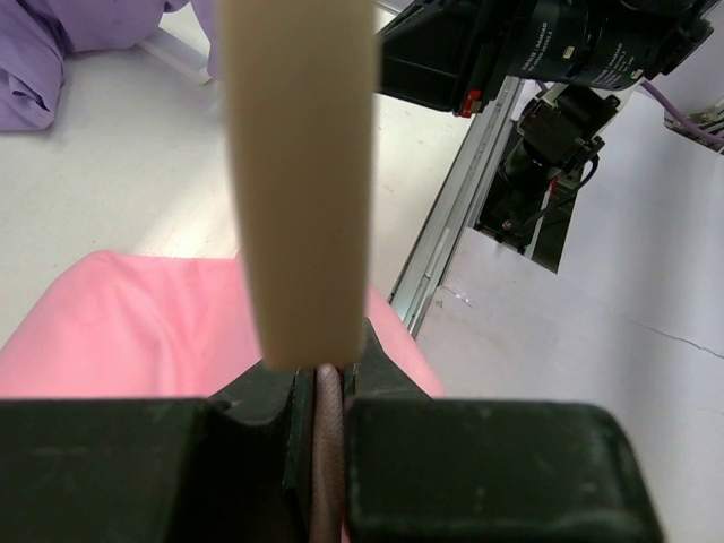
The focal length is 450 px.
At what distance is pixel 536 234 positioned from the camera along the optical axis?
555 mm

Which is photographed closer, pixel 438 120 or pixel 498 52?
pixel 498 52

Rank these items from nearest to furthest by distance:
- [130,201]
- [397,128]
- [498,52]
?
[498,52]
[130,201]
[397,128]

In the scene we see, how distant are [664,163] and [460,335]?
1.501ft

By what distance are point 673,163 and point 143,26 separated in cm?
75.1

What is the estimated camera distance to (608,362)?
49.7cm

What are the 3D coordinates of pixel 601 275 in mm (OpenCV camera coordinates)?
(308, 0, 548)

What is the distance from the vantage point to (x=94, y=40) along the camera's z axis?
0.520 meters

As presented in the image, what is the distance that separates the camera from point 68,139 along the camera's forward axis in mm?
491

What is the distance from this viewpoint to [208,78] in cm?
55.6

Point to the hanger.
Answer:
(300,170)

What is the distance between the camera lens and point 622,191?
0.615m

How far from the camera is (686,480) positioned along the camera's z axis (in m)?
0.457

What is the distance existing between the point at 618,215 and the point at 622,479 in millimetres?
665

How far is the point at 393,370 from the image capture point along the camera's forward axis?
0.096m

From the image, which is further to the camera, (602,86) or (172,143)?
(172,143)

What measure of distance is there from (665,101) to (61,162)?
836 millimetres

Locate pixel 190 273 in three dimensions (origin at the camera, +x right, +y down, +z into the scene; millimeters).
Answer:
(-154, -3, 419)
